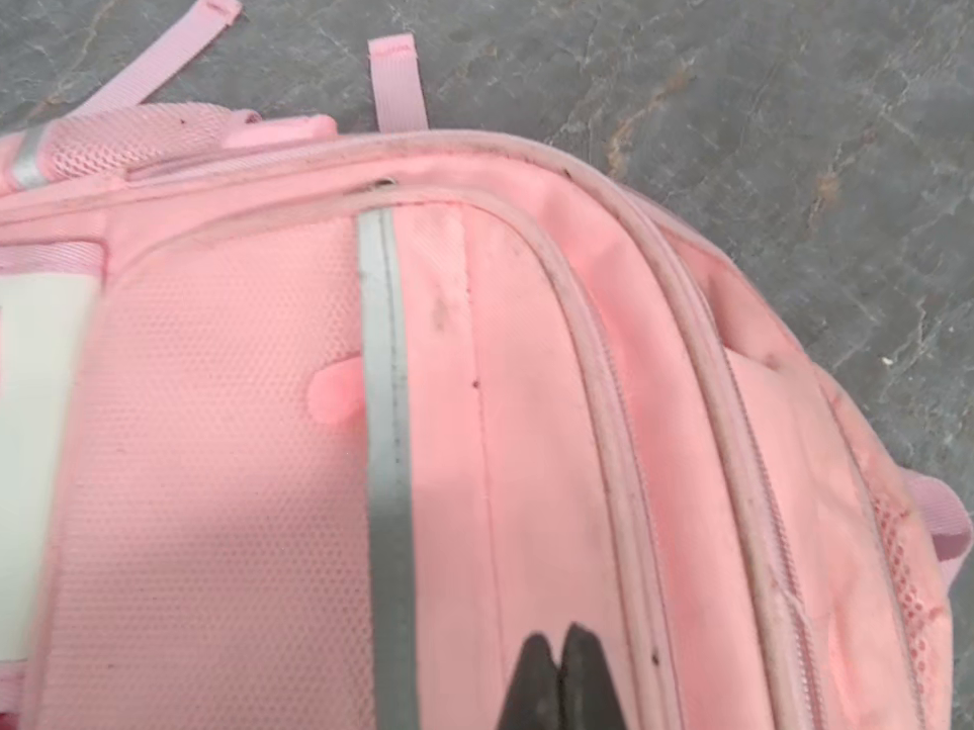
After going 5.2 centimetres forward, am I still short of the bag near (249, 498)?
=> Yep
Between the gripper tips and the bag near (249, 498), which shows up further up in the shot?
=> The bag near (249, 498)
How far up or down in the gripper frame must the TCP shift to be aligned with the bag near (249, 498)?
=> Down 3.3 centimetres
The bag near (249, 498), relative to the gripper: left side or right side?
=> left
